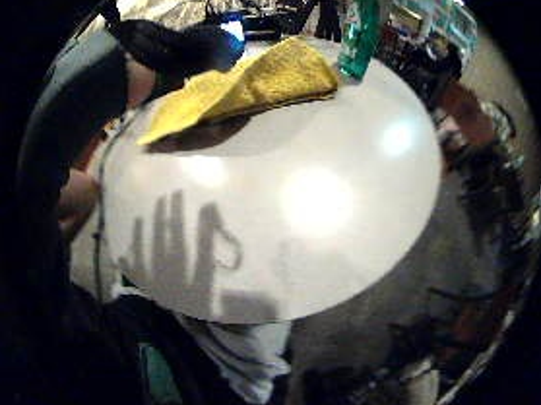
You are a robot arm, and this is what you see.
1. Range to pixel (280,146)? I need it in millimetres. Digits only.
144
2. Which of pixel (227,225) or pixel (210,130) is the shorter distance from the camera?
pixel (227,225)
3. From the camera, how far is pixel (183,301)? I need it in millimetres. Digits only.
102
